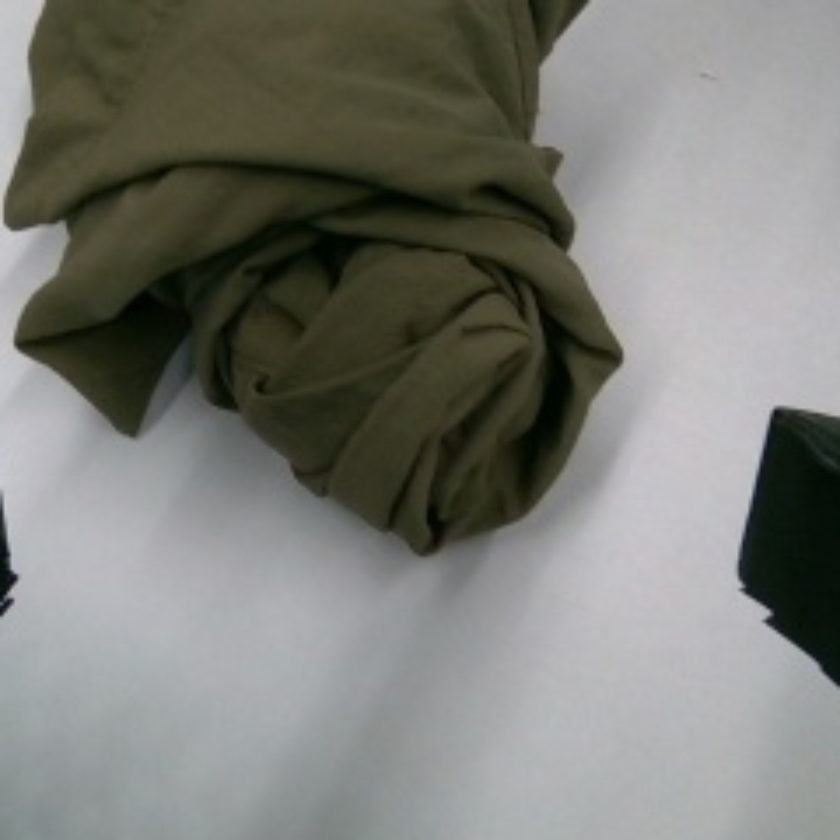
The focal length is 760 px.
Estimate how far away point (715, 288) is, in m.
0.22
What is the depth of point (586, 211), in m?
0.23
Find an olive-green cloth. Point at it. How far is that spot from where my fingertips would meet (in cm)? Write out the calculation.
Where the fingertips would meet: at (380, 470), depth ≈ 11.4 cm
Olive-green cloth: at (285, 166), depth ≈ 13.9 cm
Ahead = object depth - fingertip depth = 13.9 - 11.4 = 2.5 cm
Right of the fingertips ≈ -1.5 cm
Down from the fingertips ≈ -5.4 cm
Straight-line distance = sqrt(ahead^2 + right^2 + down^2) = sqrt(2.5^2 + (-1.5)^2 + (-5.4)^2) = 6.1 cm
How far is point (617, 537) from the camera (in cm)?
19.2
